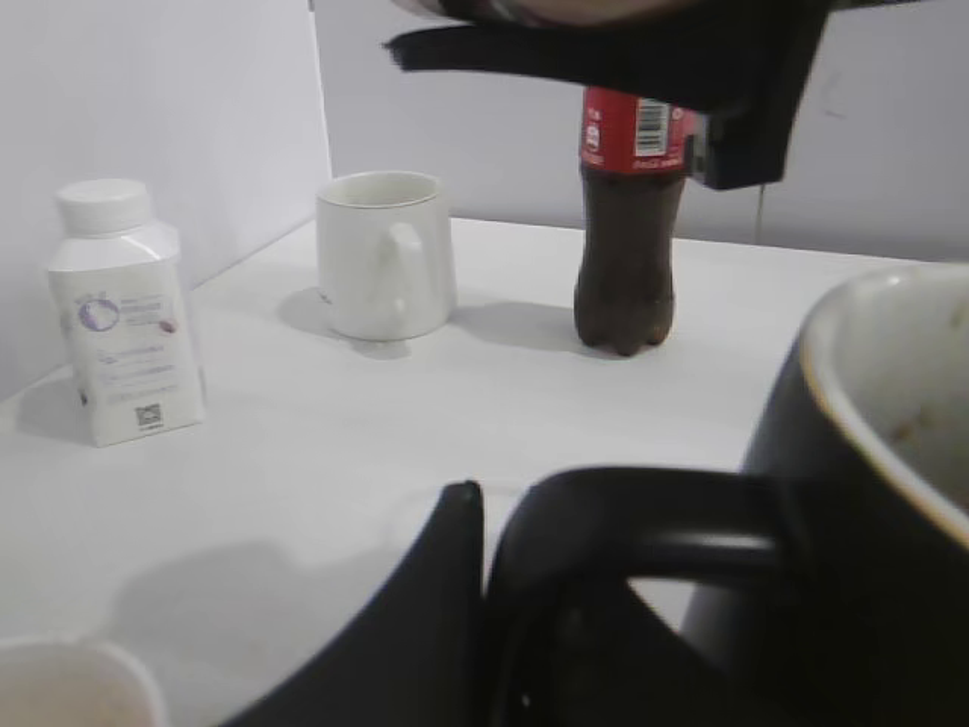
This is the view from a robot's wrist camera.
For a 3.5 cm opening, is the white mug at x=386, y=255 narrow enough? no
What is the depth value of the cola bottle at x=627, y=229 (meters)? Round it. 0.43 m
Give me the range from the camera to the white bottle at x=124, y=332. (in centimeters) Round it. 36 cm
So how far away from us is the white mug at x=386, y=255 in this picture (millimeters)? 447 mm
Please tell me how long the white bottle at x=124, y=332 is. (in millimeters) 129 mm
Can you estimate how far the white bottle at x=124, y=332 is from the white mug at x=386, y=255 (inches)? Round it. 6 in
